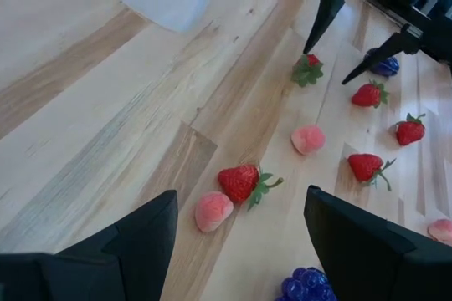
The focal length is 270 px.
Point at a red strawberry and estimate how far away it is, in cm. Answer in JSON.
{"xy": [371, 95], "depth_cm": 36.6}
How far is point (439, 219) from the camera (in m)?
0.340
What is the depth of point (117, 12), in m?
0.281
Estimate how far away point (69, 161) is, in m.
0.196
